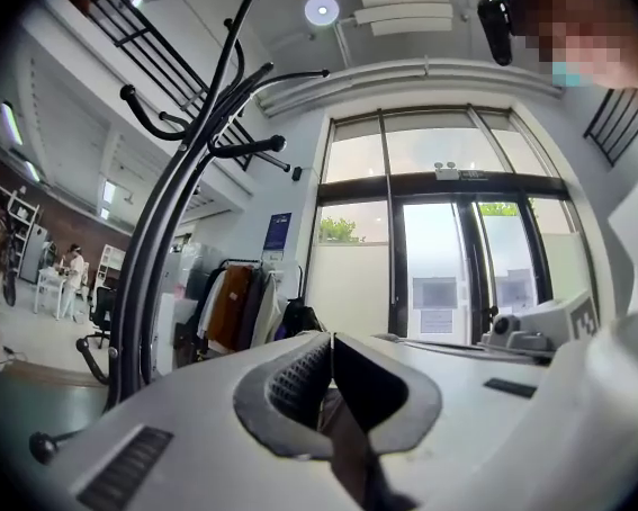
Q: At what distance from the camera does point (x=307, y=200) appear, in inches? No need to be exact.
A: It's about 77 inches away.
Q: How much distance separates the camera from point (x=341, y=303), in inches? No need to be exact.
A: Estimated at 67 inches.
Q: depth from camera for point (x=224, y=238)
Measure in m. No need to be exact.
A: Depth: 2.30 meters.
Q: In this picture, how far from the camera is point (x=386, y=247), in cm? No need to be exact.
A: Estimated at 169 centimeters.
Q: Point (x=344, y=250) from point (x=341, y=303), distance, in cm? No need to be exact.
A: My estimate is 58 centimeters.
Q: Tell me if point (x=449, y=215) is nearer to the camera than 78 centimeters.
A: No.
